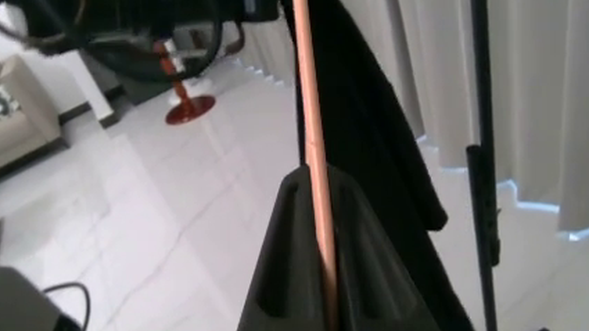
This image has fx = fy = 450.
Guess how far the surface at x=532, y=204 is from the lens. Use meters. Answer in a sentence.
The estimated depth of the surface at x=532, y=204 from the camera is 1.57 meters.
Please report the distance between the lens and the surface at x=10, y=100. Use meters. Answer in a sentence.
The distance between the lens and the surface at x=10, y=100 is 2.93 meters.
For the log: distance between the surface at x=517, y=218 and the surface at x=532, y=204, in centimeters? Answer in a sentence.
The estimated distance from the surface at x=532, y=204 to the surface at x=517, y=218 is 8 centimeters.
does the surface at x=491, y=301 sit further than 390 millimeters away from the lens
yep
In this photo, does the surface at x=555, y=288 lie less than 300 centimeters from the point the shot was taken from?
yep
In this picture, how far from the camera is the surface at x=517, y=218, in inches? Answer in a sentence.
Relative to the camera, the surface at x=517, y=218 sits at a depth of 61 inches.
